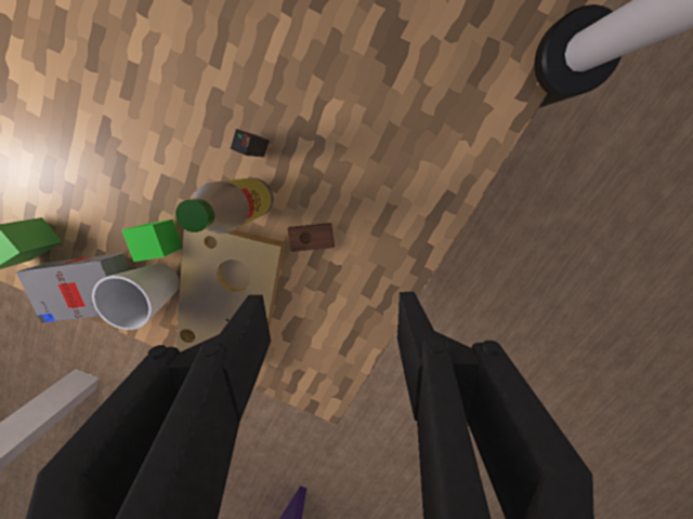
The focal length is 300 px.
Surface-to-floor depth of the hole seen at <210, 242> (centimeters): 1.0
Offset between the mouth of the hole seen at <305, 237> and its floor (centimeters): 0.6
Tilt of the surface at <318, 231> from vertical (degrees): 89
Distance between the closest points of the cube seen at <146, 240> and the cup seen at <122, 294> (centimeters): 1.2
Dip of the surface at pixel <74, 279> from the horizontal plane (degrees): 0
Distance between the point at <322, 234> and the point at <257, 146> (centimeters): 14.2
